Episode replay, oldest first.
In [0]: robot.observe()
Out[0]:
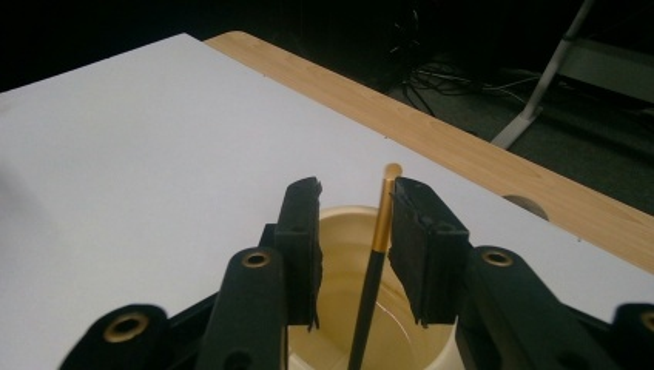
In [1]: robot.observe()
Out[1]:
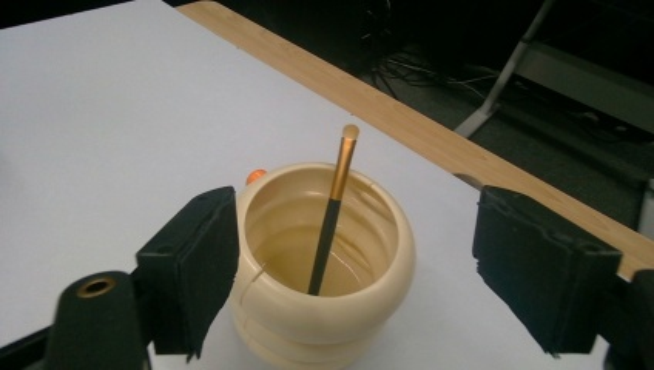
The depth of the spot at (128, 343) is 46 millimetres.
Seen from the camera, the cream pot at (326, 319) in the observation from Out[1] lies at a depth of 146 millimetres.
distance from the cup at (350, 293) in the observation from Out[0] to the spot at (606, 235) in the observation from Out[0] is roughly 264 millimetres
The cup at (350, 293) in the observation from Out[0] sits 219 millimetres from the camera.
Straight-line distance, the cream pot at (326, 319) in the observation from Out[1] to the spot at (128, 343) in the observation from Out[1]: 109 millimetres.
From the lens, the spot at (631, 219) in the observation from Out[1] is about 1313 millimetres away.
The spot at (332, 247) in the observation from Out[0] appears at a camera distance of 192 millimetres.
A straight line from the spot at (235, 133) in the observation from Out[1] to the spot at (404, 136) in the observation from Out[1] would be 204 millimetres long.
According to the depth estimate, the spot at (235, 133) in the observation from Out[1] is 349 millimetres from the camera.
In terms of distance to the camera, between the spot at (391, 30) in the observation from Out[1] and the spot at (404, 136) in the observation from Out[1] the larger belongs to the spot at (391, 30) in the observation from Out[1].
